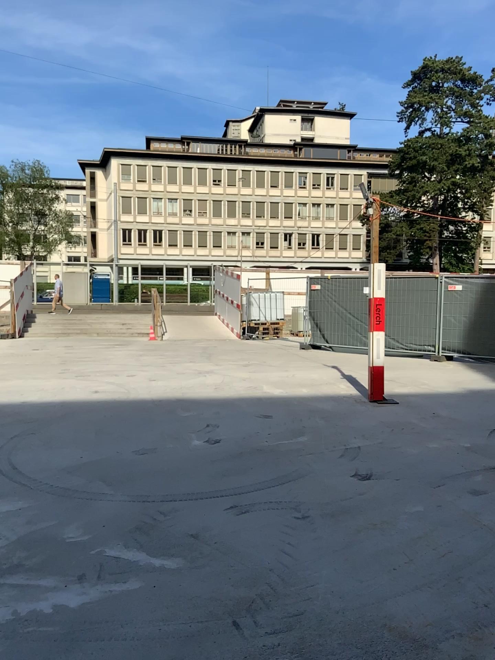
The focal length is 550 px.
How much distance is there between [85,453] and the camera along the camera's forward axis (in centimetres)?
496

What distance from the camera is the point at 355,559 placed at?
3244mm

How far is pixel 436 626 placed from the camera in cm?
261

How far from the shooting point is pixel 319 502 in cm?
411

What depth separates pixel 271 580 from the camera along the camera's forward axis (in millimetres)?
3016

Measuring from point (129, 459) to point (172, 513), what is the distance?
1132 mm

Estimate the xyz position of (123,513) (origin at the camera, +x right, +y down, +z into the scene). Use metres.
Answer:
(-0.87, 1.35, 3.88)

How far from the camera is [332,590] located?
2910 millimetres

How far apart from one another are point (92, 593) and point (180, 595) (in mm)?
460

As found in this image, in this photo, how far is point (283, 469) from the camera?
4.77m

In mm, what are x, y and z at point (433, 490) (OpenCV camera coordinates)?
(1482, 1326, 4348)

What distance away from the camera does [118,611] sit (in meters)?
2.70

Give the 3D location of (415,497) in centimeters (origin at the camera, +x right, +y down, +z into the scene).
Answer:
(129, 134, 420)

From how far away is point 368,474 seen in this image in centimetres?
468
